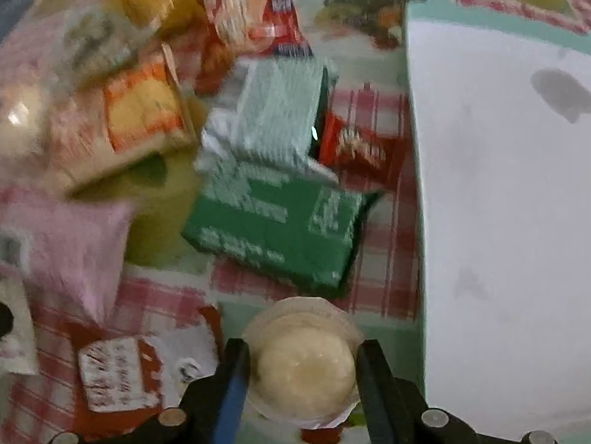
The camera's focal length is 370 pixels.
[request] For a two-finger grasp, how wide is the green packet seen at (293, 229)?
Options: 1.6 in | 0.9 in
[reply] 1.6 in
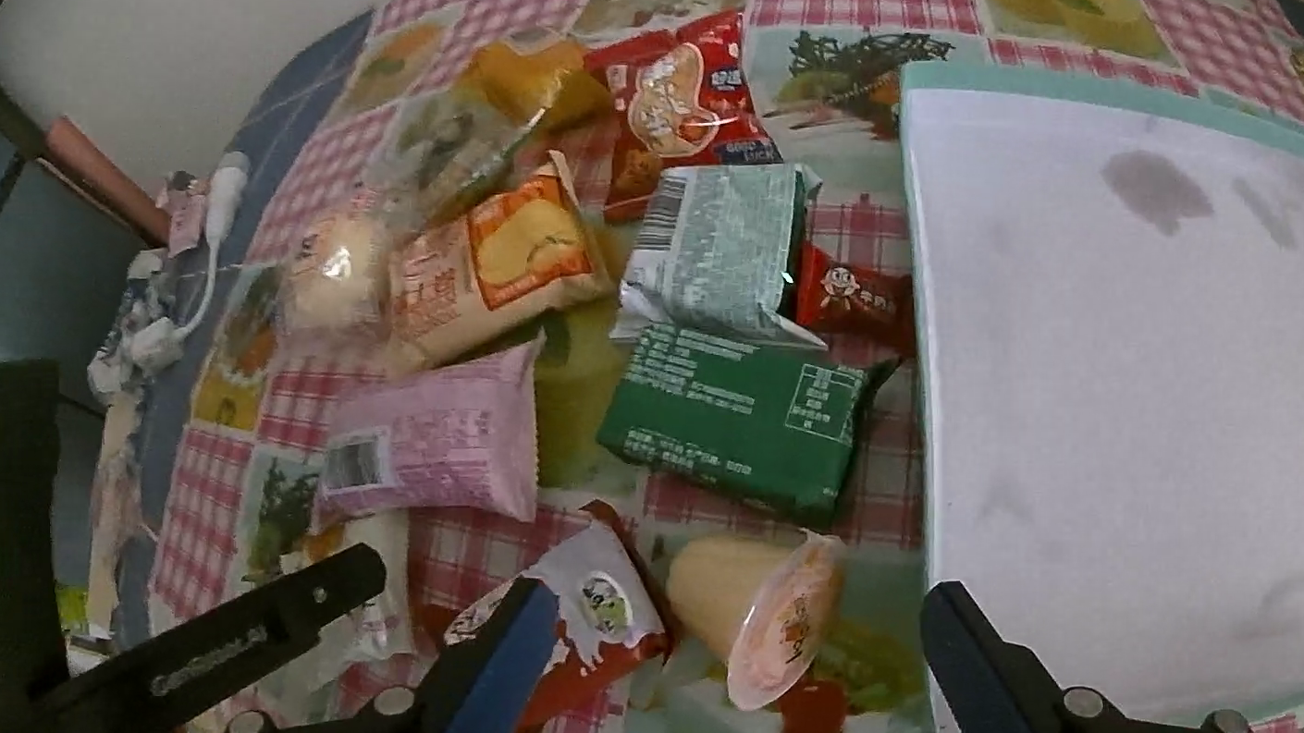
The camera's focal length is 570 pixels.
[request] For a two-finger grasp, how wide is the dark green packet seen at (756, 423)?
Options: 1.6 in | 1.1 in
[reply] 1.6 in
